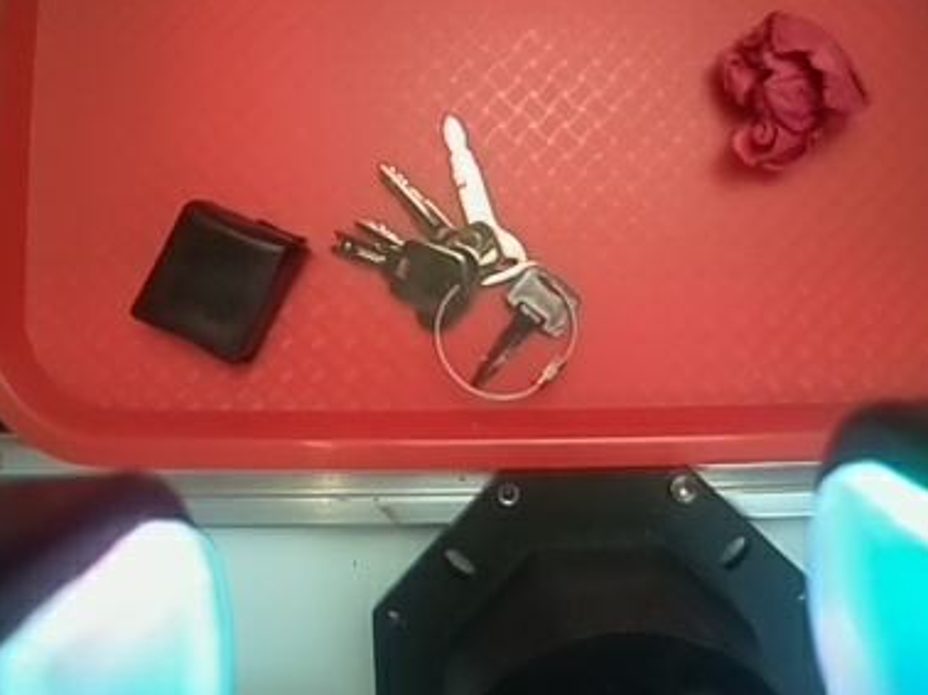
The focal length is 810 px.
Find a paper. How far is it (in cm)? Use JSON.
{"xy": [784, 92], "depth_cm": 26.2}
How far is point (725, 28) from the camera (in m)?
0.304
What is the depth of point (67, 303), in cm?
28.8
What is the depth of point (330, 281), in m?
0.292
